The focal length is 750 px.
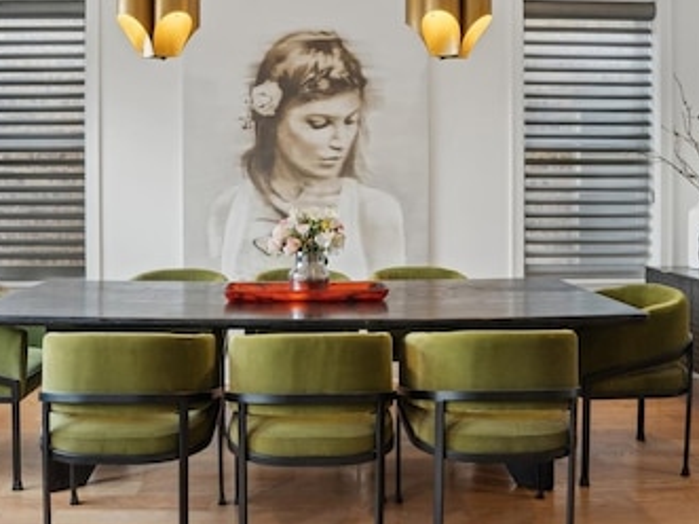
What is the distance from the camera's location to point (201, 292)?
347 cm

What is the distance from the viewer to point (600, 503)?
10.8 ft

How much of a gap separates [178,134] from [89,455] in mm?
2843

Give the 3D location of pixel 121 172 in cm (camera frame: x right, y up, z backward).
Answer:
(-155, 61, -496)

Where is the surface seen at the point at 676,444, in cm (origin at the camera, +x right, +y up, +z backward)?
(163, -91, -404)

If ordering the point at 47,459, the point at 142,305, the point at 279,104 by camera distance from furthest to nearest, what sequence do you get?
the point at 279,104, the point at 142,305, the point at 47,459

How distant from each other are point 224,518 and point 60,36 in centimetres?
348

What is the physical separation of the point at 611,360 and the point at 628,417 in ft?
4.09

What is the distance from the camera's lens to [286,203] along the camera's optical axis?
4.96 meters

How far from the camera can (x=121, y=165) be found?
4951 mm

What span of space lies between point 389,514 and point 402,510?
0.23ft

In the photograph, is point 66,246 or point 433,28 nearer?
point 433,28

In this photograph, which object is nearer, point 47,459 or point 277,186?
point 47,459

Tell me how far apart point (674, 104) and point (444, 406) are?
360 cm

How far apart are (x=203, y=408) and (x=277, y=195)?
2.43 m

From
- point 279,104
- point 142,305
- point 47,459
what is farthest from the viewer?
point 279,104

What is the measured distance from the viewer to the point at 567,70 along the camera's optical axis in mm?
5199

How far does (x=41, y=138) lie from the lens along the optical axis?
16.3 ft

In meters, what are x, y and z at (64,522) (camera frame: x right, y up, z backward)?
(-1.12, -1.01, -2.96)

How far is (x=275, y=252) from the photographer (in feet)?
11.2

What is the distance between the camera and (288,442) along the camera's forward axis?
8.42 ft

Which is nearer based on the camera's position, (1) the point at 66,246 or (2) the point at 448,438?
(2) the point at 448,438

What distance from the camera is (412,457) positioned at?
3790 mm
